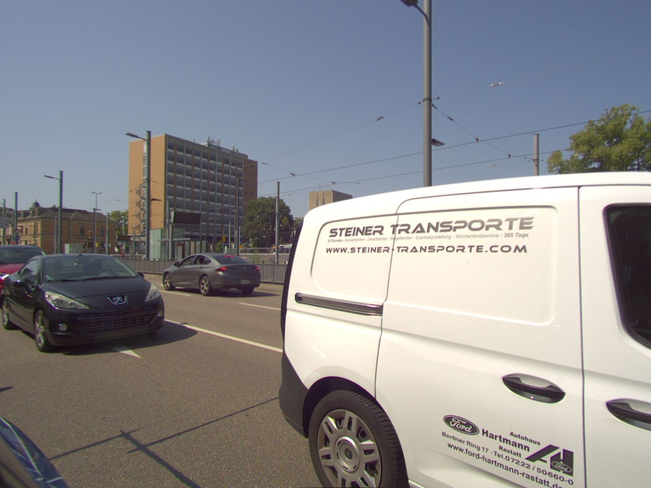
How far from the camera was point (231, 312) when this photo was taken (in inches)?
397

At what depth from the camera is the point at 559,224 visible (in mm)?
1648

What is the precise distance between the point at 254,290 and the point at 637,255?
1185cm

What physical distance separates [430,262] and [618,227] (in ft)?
2.65

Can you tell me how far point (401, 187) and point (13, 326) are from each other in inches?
333

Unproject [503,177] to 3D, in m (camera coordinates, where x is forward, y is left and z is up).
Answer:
(1.88, -0.84, 0.30)

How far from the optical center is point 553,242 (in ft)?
5.17

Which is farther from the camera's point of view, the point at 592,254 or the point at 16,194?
the point at 16,194

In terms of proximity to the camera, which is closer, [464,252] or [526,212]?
[526,212]

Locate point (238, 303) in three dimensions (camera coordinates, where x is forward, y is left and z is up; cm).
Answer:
(1210, 256, -170)

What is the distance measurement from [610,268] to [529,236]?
30cm

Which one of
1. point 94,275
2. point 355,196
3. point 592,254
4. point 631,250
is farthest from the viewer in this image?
point 94,275

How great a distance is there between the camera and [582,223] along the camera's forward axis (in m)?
1.54

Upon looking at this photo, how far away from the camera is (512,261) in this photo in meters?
1.63

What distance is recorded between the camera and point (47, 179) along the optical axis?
3952 centimetres

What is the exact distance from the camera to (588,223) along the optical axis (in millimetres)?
1521

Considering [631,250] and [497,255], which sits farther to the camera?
[497,255]

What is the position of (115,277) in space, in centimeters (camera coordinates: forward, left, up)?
(686, 346, -54)

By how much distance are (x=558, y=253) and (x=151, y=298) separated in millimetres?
6361

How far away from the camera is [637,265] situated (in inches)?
55.5

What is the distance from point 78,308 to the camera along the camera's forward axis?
6146 mm

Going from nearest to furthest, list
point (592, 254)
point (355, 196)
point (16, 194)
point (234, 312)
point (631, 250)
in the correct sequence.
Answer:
1. point (631, 250)
2. point (592, 254)
3. point (355, 196)
4. point (234, 312)
5. point (16, 194)

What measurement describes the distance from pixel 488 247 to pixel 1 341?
8.13m
